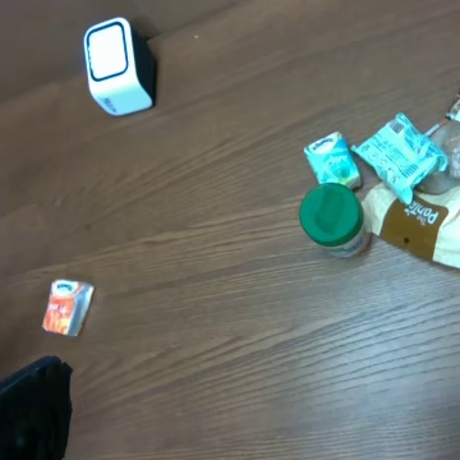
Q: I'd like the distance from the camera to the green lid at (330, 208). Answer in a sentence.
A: It's roughly 17.2 inches from the lens.
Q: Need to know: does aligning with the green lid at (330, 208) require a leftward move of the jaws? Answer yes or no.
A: no
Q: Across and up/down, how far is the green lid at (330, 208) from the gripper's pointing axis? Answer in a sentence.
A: You'd move 1.7 inches to the right and 3.6 inches down.
